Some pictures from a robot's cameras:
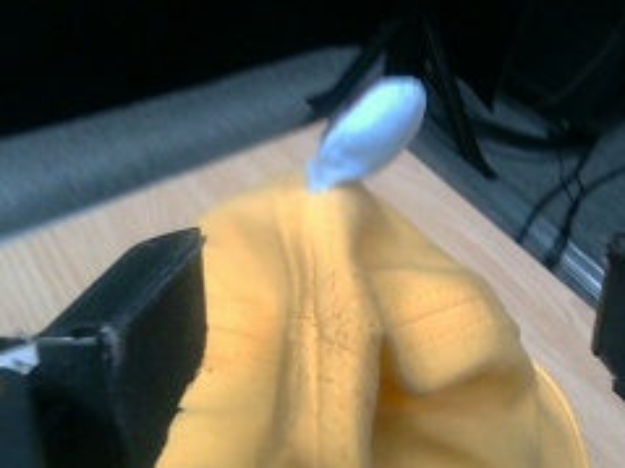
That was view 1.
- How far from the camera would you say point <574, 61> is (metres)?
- 1.35 metres
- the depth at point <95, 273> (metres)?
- 0.48 metres
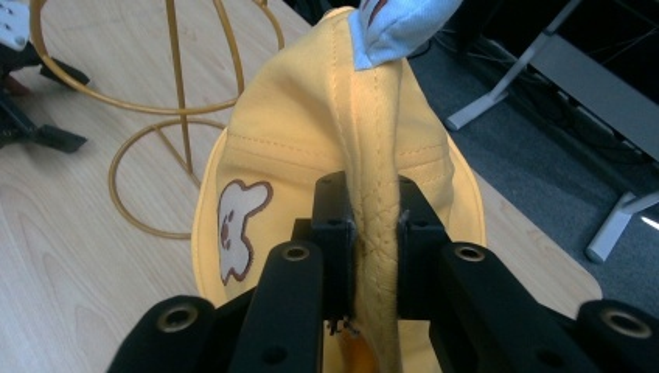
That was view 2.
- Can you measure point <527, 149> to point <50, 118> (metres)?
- 1.68 metres
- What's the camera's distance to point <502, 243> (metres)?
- 0.44 metres
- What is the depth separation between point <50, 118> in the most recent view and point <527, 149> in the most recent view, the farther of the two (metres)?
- 1.16 metres
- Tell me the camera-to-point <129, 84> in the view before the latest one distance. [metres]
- 1.46 metres
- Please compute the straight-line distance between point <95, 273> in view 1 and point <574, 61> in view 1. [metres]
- 1.27 metres
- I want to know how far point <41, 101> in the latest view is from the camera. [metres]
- 0.38 metres
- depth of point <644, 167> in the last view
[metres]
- 1.70 metres
